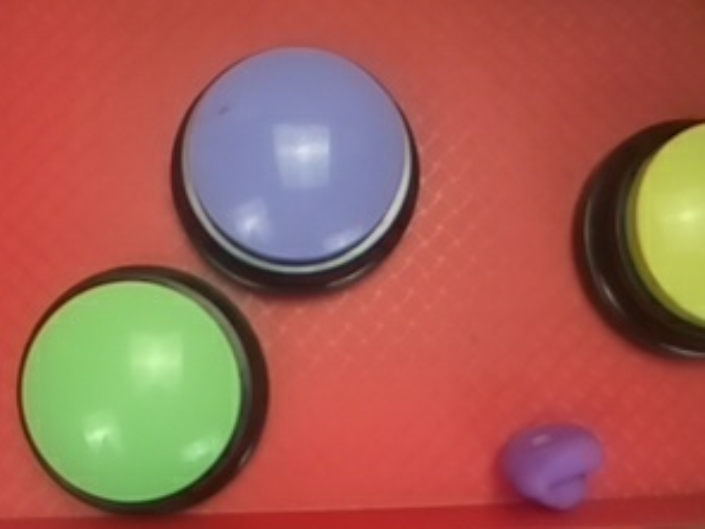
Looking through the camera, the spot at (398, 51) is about 30 cm away.
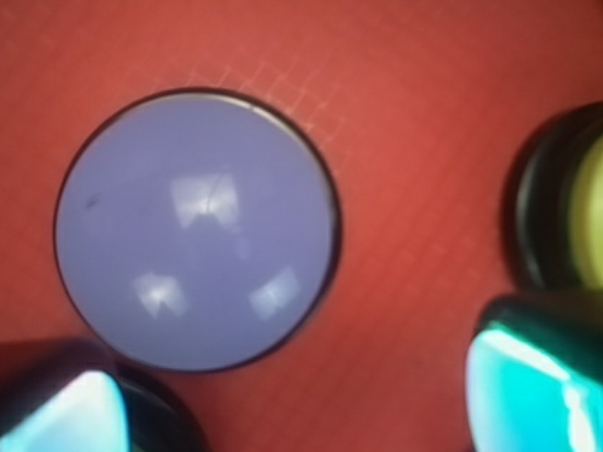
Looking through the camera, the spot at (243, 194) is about 12 cm away.
